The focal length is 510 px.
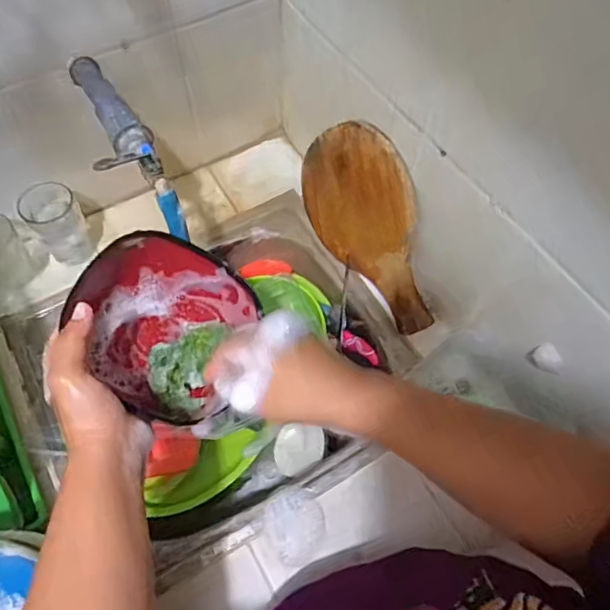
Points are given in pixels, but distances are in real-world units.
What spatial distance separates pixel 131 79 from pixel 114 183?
0.160 meters

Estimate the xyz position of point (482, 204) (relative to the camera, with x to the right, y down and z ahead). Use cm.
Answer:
(17.3, -9.8, 49.3)

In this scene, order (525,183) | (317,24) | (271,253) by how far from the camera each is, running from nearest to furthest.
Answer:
(525,183)
(317,24)
(271,253)

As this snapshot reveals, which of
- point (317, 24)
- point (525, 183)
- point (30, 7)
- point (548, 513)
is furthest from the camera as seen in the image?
point (317, 24)

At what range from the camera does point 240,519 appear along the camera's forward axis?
1.797 feet

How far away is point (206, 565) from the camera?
20.53 inches

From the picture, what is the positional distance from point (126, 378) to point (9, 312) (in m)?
0.270

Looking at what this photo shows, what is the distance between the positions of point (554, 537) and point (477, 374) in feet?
1.000

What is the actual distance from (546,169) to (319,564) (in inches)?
16.97

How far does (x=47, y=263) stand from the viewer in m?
0.683

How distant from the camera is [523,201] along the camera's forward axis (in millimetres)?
449

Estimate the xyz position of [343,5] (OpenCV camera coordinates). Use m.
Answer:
(0.039, -0.310, 0.524)

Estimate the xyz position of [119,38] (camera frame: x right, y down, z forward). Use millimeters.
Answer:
(-205, -294, 559)

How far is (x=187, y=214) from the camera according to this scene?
0.731 m

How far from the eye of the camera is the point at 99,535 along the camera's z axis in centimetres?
32.2

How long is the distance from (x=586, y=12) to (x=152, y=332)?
442 mm

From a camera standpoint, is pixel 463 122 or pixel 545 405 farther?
pixel 545 405

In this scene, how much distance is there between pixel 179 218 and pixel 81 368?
18.6 centimetres

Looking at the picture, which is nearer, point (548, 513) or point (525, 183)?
point (548, 513)

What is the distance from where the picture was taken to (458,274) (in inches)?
22.48

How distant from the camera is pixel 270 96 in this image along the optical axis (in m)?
0.775

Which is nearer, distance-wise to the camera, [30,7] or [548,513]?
[548,513]

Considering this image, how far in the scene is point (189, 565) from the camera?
1.709ft
